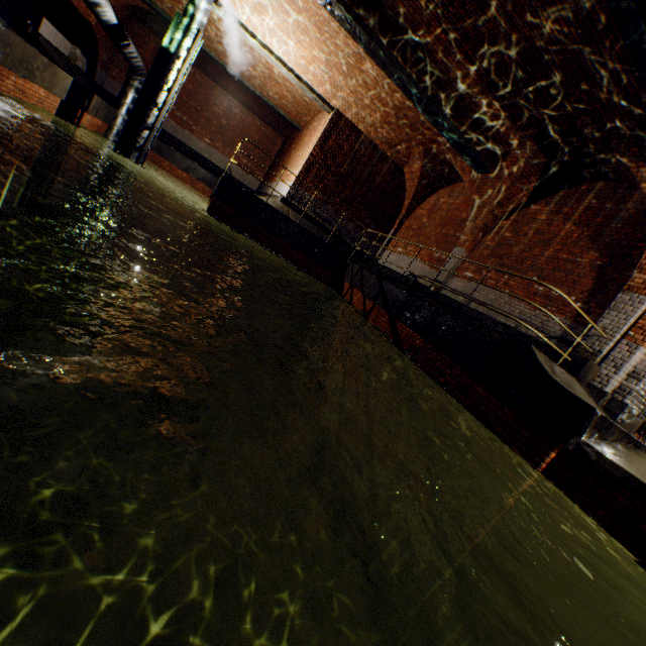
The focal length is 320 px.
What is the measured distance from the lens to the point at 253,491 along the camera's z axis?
259 inches

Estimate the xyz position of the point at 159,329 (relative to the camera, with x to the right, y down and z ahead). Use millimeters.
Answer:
(-4964, 200, 9836)

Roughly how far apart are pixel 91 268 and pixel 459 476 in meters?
12.7

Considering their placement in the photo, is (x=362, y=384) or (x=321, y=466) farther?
(x=362, y=384)

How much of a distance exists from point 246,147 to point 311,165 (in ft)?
33.5

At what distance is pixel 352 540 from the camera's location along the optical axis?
610 centimetres

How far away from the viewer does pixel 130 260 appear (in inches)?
547

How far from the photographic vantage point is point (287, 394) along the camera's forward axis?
10305 millimetres

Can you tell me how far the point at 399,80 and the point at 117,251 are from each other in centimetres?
1286

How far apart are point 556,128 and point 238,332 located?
414 inches

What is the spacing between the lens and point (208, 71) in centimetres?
1783

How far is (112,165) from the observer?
1059cm

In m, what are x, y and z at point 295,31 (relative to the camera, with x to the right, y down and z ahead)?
(-0.83, -8.76, 9.71)

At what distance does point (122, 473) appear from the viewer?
221 inches

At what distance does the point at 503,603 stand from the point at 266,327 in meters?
9.75

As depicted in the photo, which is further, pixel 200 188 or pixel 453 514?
pixel 200 188

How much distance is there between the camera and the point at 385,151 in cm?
1316

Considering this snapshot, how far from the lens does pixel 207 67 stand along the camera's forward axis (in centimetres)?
1752

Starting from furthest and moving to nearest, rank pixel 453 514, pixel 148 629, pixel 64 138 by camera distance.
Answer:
pixel 64 138 > pixel 453 514 > pixel 148 629

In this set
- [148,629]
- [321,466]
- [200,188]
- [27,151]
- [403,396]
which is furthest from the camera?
[200,188]

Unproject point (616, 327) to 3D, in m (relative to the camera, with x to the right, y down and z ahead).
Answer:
(5.62, 0.09, 6.20)

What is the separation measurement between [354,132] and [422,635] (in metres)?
14.4

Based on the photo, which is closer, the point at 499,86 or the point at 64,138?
the point at 499,86
